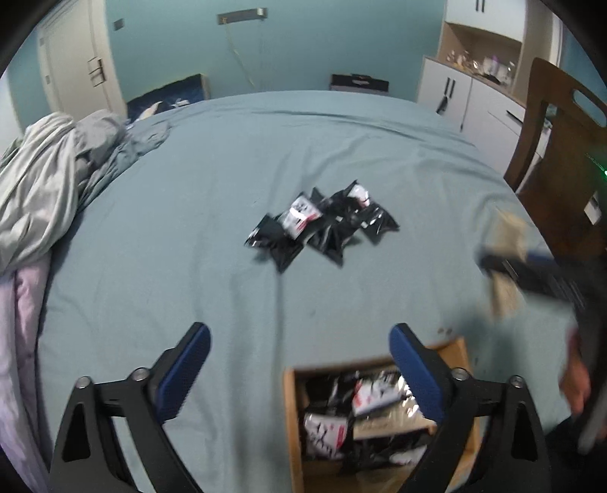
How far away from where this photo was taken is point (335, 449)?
0.548 ft

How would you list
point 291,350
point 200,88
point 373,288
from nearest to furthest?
point 291,350
point 373,288
point 200,88

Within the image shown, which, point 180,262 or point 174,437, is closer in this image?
point 174,437

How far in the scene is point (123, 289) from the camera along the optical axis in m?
0.274

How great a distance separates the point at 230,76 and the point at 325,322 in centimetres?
178.5

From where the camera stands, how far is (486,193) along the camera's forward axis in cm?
41.5

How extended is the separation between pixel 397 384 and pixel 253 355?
153mm

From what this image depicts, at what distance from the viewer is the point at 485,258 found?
0.464 feet

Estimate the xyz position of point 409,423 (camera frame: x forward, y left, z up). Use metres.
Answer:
(0.169, -0.106, -0.162)

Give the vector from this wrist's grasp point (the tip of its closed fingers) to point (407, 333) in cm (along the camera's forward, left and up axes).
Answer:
(-3.5, -4.9, 0.1)

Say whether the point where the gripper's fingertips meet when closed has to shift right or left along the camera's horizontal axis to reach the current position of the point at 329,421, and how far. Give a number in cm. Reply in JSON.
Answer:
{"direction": "right", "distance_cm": 2.7}

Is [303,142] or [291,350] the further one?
[303,142]

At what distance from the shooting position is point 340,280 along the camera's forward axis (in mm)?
296

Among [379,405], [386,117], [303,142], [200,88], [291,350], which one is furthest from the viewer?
[200,88]

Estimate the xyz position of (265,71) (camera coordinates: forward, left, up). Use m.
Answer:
(1.255, 0.255, 1.330)

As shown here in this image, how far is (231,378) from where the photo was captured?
0.222 metres

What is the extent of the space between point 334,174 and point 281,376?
352 mm

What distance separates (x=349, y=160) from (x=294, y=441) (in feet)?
1.546

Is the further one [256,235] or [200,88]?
[200,88]

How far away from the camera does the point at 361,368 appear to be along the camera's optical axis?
201 mm

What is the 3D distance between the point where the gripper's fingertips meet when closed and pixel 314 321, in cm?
14.1

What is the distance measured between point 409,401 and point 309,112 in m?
0.711

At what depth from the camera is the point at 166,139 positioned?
0.540 m

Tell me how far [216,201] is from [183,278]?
0.499ft

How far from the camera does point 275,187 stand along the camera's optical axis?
1.279 ft

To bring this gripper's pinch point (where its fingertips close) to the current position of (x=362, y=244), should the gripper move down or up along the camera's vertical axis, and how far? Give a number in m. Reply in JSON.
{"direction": "up", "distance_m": 0.055}

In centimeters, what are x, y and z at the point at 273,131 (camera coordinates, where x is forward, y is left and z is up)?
(52.3, 6.9, 32.1)
